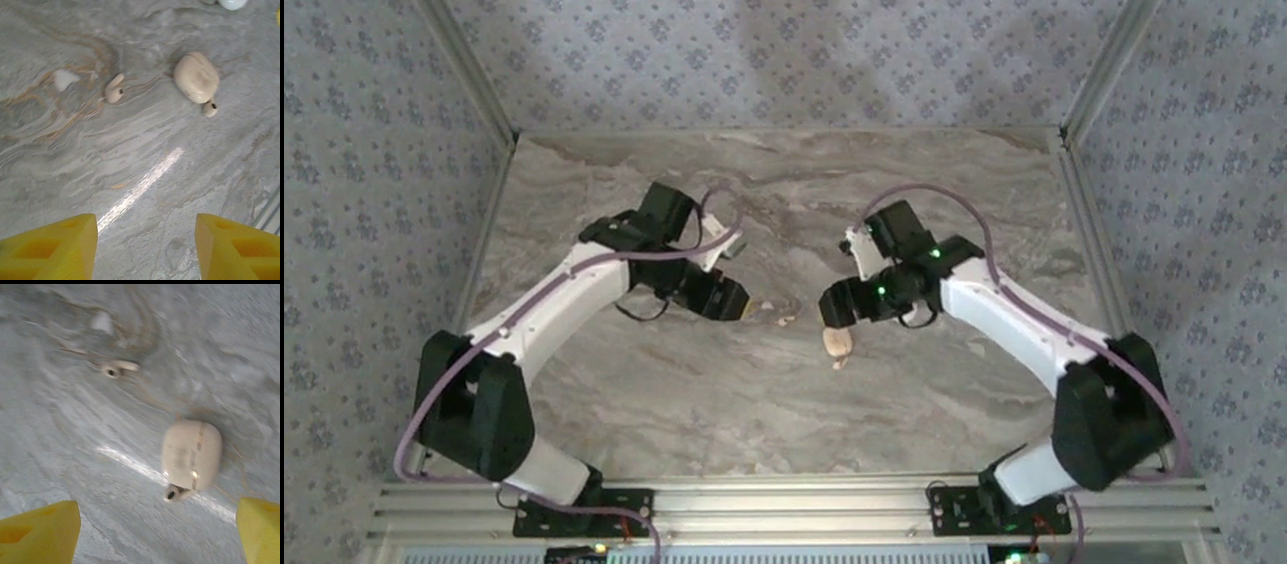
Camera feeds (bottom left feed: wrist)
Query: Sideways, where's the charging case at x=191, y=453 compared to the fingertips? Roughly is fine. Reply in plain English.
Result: Roughly 26 mm to the right for the charging case at x=191, y=453.
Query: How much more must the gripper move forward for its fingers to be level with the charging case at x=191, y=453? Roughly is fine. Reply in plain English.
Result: 73 mm more.
